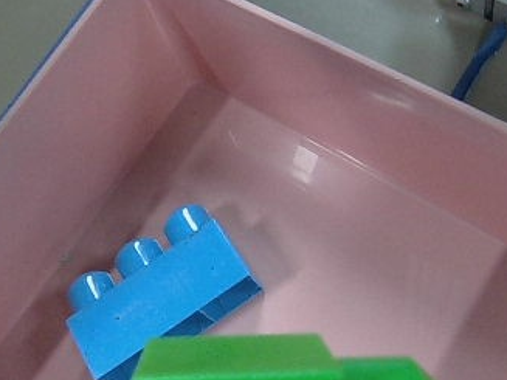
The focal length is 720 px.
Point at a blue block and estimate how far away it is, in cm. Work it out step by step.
Location: (177, 290)
Endpoints: (78, 346), (229, 243)
Span in pixels = √((229 - 78)² + (346 - 243)²) = 183 px
Actual span ≈ 9.4 cm
Distance = focal length × actual span / span in pixels = 720 × 9.4 / 183 = 37.0 cm
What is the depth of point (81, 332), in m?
0.373
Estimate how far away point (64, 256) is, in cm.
43.0
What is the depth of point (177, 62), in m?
0.425
